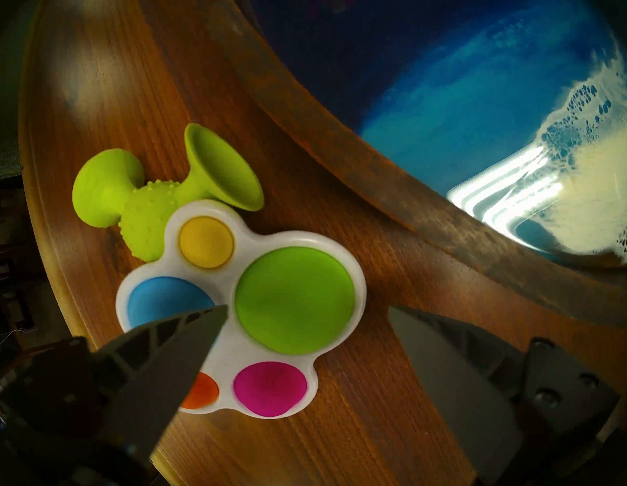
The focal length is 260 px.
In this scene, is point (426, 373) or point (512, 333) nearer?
point (426, 373)

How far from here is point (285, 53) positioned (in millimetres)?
116

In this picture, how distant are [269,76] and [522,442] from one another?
0.419ft

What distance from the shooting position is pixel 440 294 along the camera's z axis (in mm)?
128

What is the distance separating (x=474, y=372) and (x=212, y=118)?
0.172 meters

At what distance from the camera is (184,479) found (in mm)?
216

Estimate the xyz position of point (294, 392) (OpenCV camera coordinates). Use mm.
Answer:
(-11, 87, 140)

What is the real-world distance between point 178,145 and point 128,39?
11.1cm

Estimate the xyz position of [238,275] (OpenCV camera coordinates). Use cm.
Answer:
(-3.6, 1.5, 11.8)

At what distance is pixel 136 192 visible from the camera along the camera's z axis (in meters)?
0.121

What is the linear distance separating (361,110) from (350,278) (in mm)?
79

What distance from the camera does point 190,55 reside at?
14.1cm

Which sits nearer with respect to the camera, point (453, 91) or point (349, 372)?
point (453, 91)

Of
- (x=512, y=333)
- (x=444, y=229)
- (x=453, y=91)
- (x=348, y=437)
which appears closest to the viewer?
(x=444, y=229)

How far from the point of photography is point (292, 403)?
0.463 feet

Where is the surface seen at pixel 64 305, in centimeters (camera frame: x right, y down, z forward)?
(-26.1, 6.7, 21.6)

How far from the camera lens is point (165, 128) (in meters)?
0.152

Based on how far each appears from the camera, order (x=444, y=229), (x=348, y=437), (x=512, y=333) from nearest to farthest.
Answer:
(x=444, y=229)
(x=512, y=333)
(x=348, y=437)

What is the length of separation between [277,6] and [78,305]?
0.972 ft

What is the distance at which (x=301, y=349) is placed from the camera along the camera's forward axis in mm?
126

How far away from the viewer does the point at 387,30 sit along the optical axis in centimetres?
10.3

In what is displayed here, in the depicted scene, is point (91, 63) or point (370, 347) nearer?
point (370, 347)

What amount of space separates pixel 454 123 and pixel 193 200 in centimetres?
12.4
